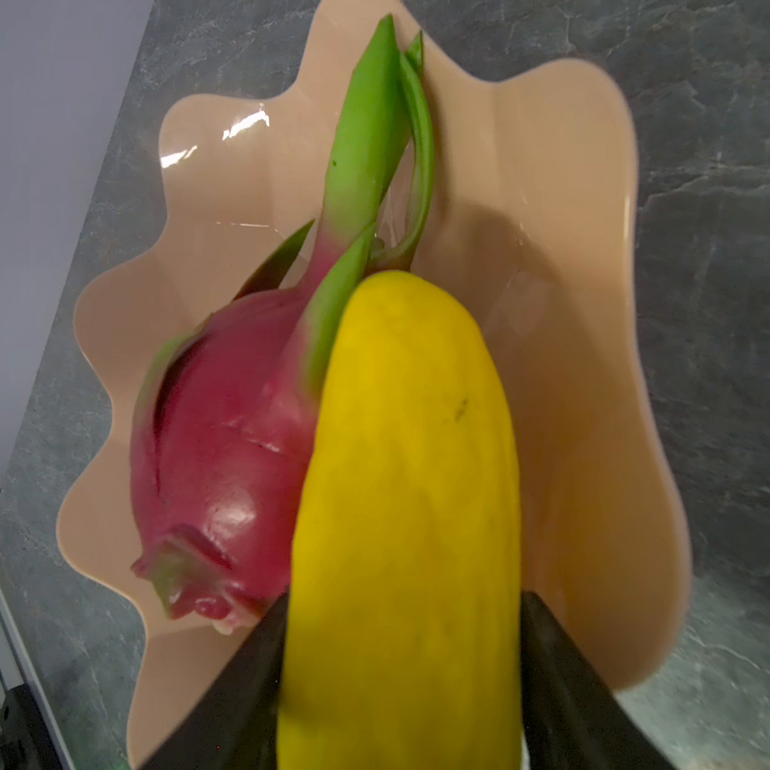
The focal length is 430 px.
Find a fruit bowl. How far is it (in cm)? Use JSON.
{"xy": [560, 105], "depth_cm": 10.1}
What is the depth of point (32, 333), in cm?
42.5
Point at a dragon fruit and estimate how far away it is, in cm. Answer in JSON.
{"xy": [226, 410], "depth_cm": 12.3}
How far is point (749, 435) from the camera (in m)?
0.126
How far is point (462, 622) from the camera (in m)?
0.075
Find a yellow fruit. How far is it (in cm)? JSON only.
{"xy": [402, 643], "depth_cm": 7.3}
